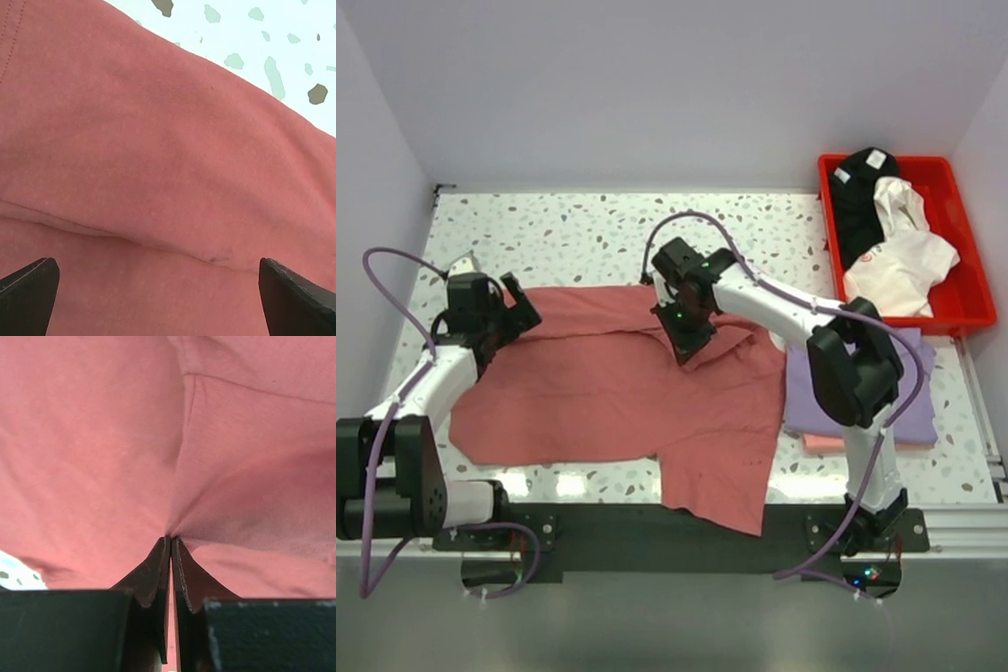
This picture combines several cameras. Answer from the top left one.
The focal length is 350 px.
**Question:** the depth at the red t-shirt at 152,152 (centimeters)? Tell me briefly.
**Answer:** 21.7 centimeters from the camera.

